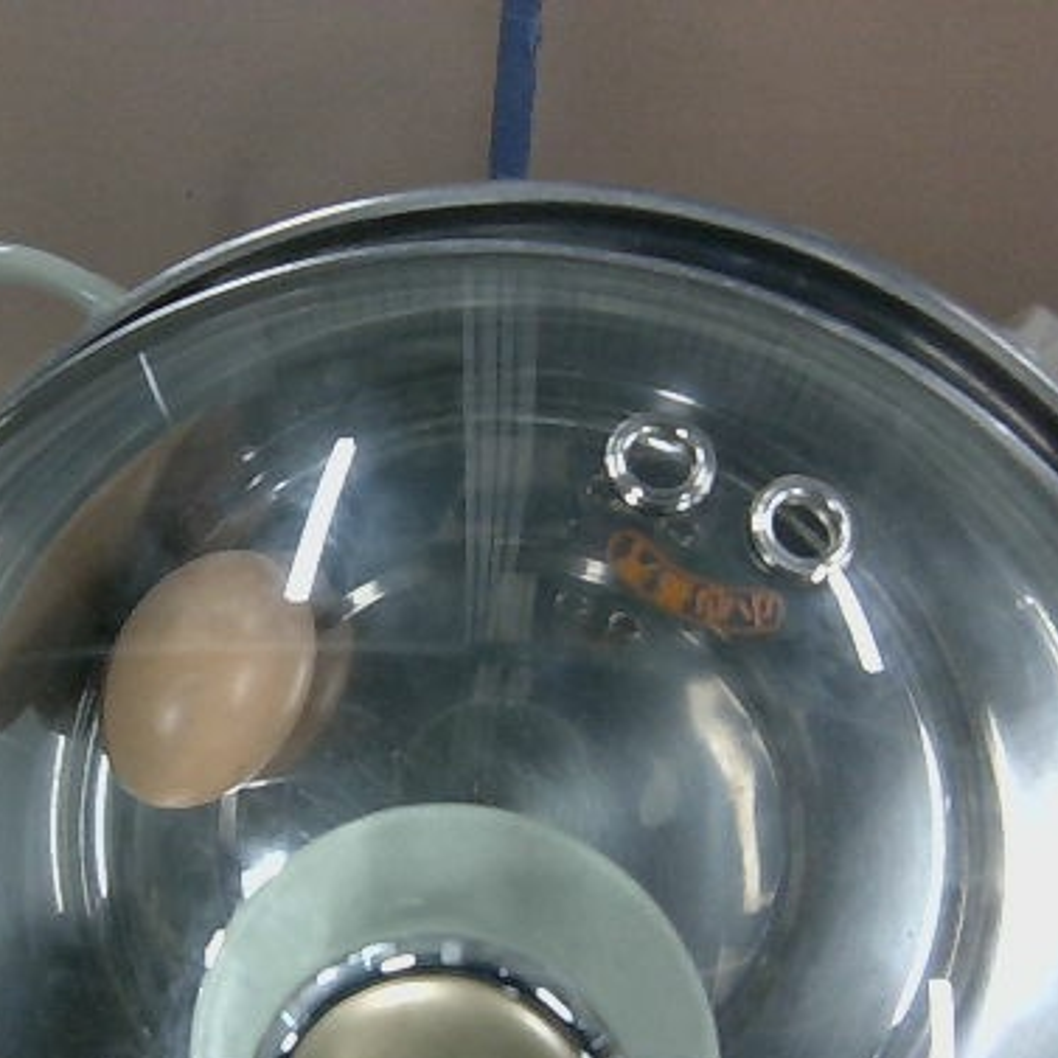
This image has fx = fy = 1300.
(1) If this photo were flipped top to bottom, would the egg at (x=211, y=660) appear to the left or right of the lid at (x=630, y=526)?
Solution: Left.
(2) Imagine showing someone this image flipped left-to-right; which object would they see farther right, the lid or the egg at (x=211, y=660)?
Solution: The egg.
